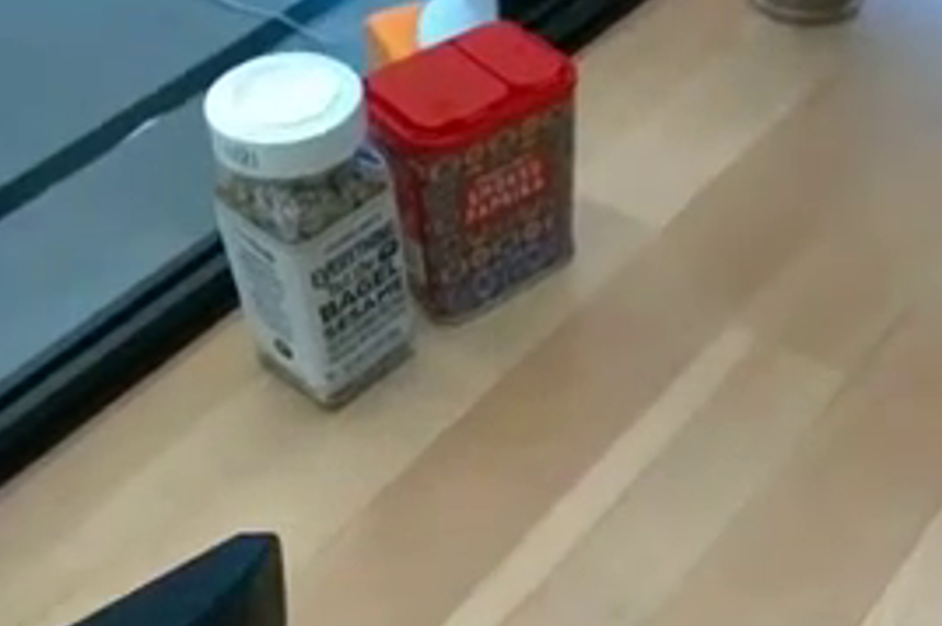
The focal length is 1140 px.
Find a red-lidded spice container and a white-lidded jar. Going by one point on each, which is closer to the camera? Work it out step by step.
Red-lidded spice container: at (474, 99), depth: about 35.9 cm
White-lidded jar: at (302, 187), depth: about 32.0 cm
Comparison: 32.0 < 35.9
Answer: white-lidded jar
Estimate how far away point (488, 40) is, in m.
0.380
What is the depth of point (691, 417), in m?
0.375
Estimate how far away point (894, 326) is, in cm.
39.8
